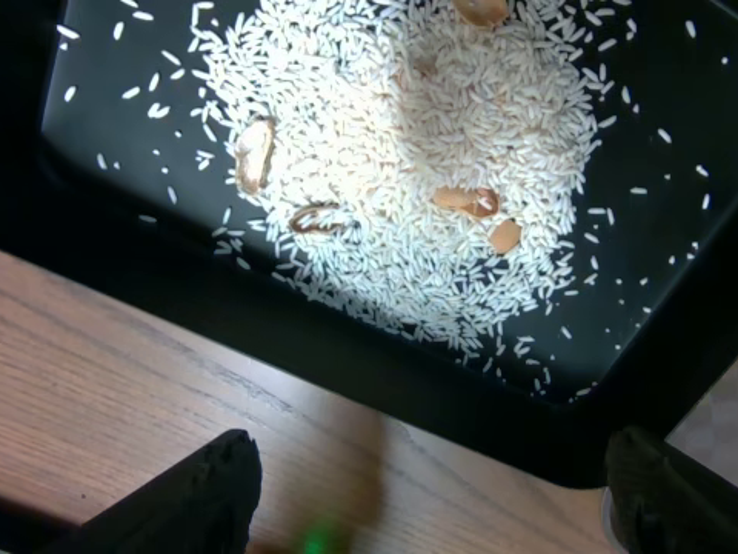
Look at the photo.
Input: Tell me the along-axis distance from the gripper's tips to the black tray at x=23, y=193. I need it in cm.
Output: 10.4 cm.
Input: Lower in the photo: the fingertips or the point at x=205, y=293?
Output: The fingertips.
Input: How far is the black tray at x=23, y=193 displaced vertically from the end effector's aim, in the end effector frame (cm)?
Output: 2.1 cm up.
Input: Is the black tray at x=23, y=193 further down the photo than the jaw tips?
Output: No.
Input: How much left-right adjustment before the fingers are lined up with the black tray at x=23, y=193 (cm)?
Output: 14.7 cm left.
